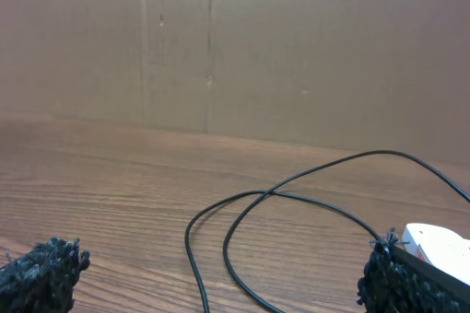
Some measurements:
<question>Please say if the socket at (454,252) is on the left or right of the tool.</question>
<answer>Right, as far as I can tell.</answer>
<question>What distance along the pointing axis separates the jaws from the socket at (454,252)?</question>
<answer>Around 0.142 metres to go.</answer>
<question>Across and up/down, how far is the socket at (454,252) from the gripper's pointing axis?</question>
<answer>Move the gripper 0.215 metres right and 0.137 metres down.</answer>
